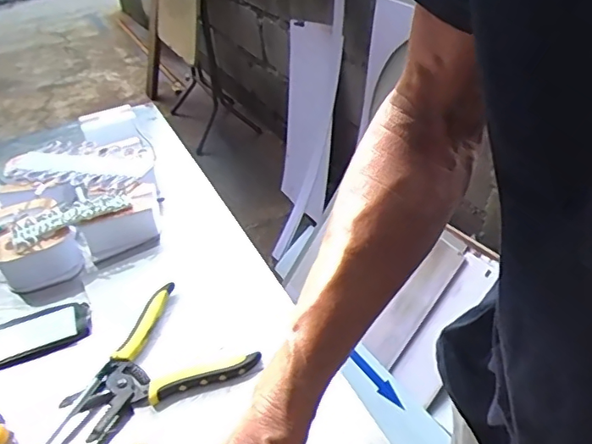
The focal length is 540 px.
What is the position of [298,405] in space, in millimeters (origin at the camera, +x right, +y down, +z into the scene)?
(2, 112, 329)

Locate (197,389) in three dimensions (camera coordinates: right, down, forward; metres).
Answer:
(-0.086, 0.147, 0.471)

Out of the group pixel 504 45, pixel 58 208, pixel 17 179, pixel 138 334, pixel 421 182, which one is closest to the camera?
pixel 504 45

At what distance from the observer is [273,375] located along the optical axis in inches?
13.49

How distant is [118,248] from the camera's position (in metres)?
0.644

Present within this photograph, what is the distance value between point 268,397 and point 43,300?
36.8 centimetres

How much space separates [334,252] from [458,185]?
1.192 metres

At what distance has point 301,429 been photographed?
32.8 centimetres

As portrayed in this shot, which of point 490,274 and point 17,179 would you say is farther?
point 490,274

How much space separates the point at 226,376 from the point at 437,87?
0.301 metres

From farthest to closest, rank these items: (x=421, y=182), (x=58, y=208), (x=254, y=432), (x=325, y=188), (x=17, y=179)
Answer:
(x=325, y=188) > (x=17, y=179) > (x=58, y=208) > (x=421, y=182) > (x=254, y=432)

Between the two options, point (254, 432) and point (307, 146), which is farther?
point (307, 146)

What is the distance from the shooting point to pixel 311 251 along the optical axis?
5.260ft

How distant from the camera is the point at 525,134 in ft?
0.938

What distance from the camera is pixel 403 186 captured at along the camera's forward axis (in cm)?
36.7

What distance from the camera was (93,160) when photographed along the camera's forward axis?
0.728 metres

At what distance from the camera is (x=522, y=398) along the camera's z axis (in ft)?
0.949

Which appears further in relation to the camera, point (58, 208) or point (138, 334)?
point (58, 208)

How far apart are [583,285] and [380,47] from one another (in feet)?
4.031

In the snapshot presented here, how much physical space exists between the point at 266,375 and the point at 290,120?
5.978 feet

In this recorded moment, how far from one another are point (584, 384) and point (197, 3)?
7.454 ft

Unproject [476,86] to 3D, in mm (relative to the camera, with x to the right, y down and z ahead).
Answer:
(114, -86, 341)

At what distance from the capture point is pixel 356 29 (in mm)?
1555
